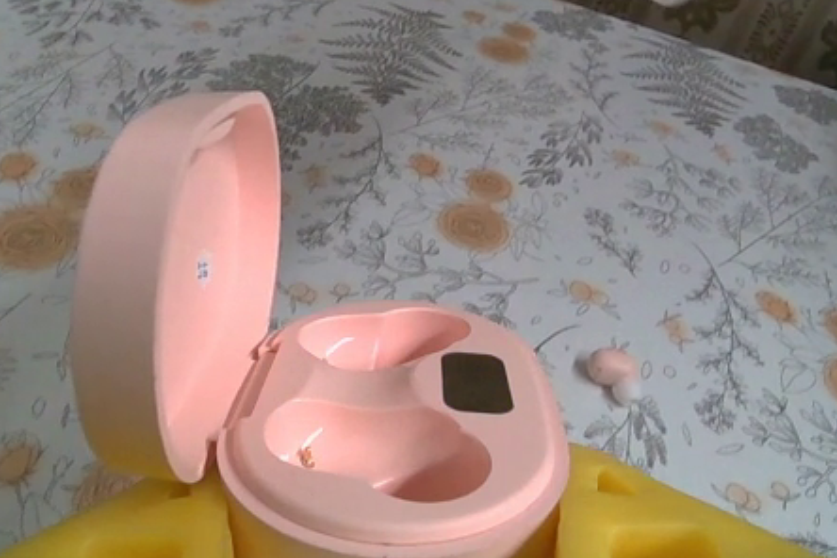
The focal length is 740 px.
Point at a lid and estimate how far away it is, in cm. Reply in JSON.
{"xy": [142, 310], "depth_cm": 6.1}
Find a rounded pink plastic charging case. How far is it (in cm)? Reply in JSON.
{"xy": [394, 511], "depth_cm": 6.9}
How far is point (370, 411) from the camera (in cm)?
8.8
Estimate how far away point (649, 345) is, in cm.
34.7
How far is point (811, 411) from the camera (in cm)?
33.0
